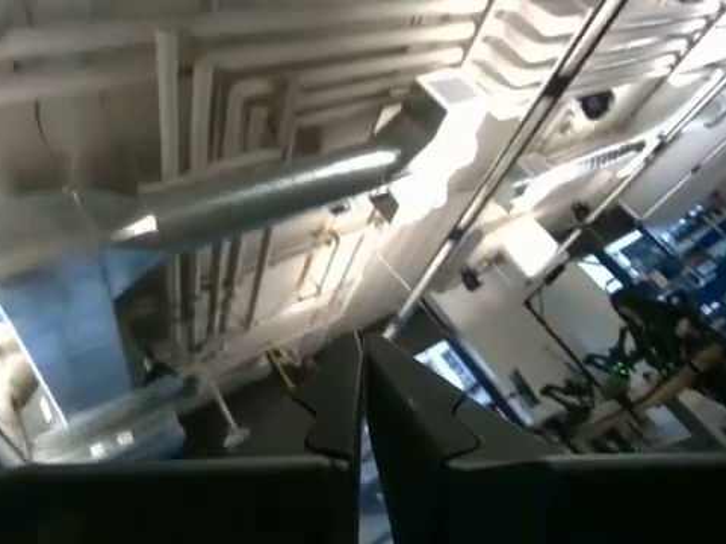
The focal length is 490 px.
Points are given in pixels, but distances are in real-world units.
Prompt: I'd like to know the distance between the spot at <123, 330> and the spot at <669, 76>.
Response: 4.03 metres.

Prompt: How far apart, point to point, are the spot at <505, 346> and the spot at <3, 319>?
Response: 4.01 metres.

Prompt: Given 9.9 metres, is the spot at <613, 156> nearer the camera than that? Answer yes or no.
Response: Yes.

Prompt: How far does the spot at <3, 319> lie from the point of view of this shot?
Response: 1.97 metres.

